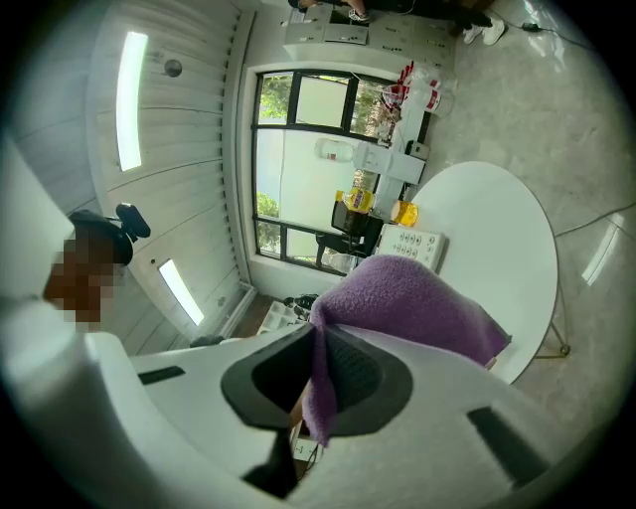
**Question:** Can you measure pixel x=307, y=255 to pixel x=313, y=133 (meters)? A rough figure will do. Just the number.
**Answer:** 2.4

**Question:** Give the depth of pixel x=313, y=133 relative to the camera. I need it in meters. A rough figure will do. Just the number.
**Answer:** 2.0

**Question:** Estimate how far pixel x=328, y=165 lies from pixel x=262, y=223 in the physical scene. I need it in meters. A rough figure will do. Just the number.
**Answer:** 1.8

